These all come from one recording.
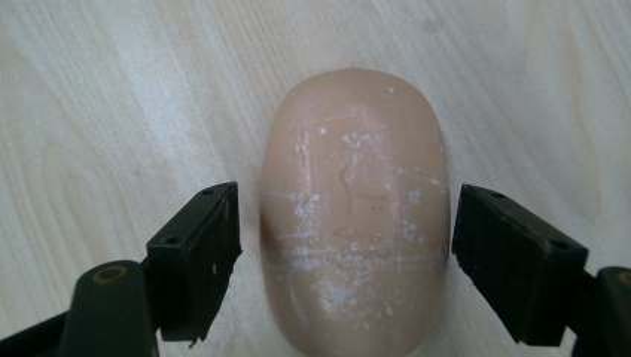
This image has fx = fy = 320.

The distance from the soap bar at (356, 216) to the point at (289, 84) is 6 cm.
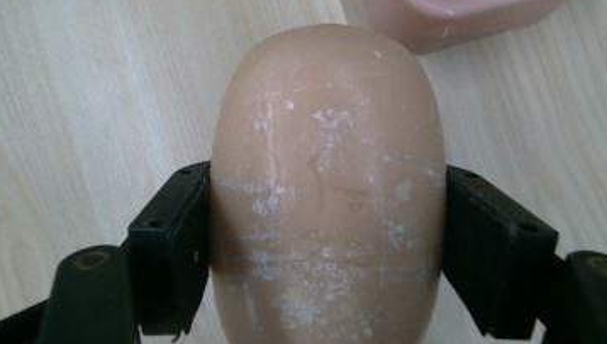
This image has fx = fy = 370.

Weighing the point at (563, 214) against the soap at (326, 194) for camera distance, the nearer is the soap at (326, 194).
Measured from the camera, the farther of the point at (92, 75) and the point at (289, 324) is the point at (92, 75).
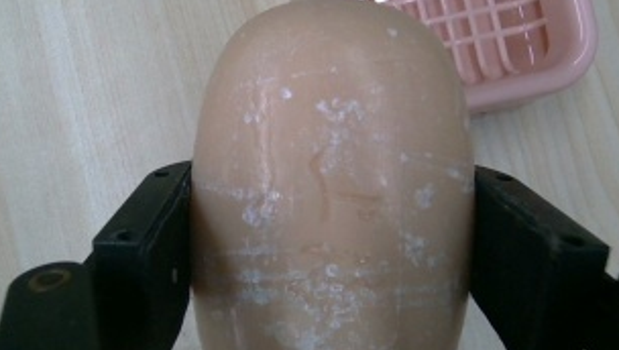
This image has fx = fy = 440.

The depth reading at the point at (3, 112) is 17 cm.
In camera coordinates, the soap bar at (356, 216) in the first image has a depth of 9 cm.
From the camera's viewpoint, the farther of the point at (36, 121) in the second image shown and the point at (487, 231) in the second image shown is the point at (36, 121) in the second image shown.
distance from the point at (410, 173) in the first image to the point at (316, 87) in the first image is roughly 4 cm
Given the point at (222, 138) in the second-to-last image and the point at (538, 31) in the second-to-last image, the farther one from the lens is the point at (538, 31) in the second-to-last image.
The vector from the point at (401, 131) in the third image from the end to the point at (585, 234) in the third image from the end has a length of 8 cm.
